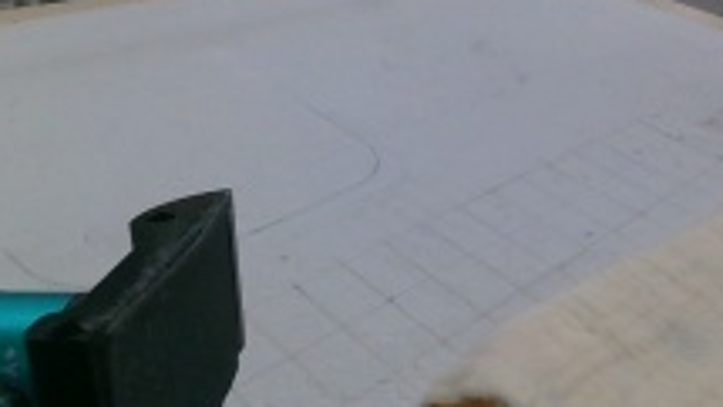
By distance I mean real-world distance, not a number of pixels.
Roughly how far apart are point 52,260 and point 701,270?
210 millimetres

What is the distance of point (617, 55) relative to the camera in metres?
0.441

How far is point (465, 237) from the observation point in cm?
26.9

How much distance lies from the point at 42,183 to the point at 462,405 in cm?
18.4

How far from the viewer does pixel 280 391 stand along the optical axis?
0.203m

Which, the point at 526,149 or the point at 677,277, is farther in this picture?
the point at 526,149

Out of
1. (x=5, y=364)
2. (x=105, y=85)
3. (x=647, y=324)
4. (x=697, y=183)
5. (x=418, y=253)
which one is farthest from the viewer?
(x=105, y=85)

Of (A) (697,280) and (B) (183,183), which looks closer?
(A) (697,280)

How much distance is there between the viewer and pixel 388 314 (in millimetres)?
232

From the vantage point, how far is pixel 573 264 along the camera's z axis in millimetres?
259

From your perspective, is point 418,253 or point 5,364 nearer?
point 5,364

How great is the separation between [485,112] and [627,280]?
152mm

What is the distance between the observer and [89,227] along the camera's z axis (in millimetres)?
260

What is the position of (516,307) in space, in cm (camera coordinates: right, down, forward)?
(5.1, 3.4, 23.7)

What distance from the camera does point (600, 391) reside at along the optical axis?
0.615ft

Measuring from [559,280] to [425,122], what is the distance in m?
0.119

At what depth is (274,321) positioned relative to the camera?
226 millimetres

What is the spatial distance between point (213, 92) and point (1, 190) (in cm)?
10.9

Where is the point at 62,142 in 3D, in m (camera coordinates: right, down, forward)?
(-0.119, -0.024, 0.306)

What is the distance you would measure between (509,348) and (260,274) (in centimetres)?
9.1

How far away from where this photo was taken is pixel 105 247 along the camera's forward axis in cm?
25.1

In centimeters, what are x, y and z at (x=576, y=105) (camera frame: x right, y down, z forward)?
(11.3, -5.1, 37.3)

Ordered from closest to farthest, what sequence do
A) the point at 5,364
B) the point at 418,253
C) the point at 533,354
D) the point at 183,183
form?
the point at 5,364 → the point at 533,354 → the point at 418,253 → the point at 183,183
